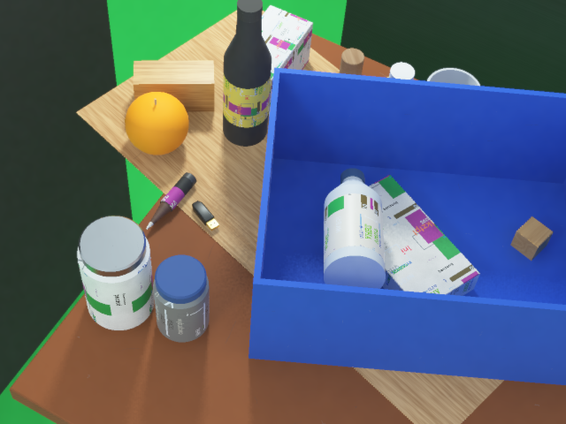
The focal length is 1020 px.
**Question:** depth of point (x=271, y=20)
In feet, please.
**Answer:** 4.6 feet.

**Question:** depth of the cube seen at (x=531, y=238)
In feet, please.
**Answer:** 4.1 feet.

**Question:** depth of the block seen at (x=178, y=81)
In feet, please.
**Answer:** 4.4 feet.

